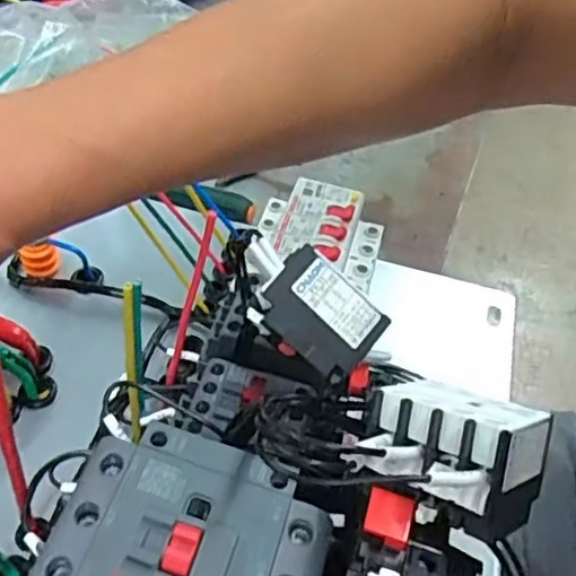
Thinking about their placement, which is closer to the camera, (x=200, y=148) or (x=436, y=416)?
(x=436, y=416)

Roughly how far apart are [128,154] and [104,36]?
30.2 centimetres

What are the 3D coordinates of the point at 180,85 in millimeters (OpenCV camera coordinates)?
(-43, -80, 263)

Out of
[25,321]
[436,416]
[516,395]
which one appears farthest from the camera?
[516,395]

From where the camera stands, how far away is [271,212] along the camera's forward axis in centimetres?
45.0

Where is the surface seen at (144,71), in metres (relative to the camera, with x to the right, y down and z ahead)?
(-0.058, -0.086, 0.264)

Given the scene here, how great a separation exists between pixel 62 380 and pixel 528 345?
3.286 feet

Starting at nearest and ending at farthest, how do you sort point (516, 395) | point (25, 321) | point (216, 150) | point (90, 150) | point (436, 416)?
point (436, 416) → point (90, 150) → point (216, 150) → point (25, 321) → point (516, 395)

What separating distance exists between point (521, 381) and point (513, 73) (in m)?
1.003

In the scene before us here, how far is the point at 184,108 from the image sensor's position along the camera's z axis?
0.865 ft

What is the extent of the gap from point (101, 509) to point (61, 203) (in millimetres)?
114

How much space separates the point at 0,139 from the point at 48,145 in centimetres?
1.8

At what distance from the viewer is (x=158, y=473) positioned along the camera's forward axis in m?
0.254

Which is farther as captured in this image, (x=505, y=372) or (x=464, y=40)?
(x=505, y=372)

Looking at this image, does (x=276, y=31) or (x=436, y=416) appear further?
(x=276, y=31)

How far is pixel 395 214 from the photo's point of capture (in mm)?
551

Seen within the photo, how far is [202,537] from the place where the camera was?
0.784 feet

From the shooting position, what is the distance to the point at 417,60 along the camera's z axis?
0.973ft

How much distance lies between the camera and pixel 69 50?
50.3cm

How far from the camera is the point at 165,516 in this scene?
0.789ft

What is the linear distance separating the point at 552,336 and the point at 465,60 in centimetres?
108.3

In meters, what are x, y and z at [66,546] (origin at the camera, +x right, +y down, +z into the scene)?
(-0.077, 0.088, 0.234)

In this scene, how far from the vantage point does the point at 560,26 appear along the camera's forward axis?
283 mm
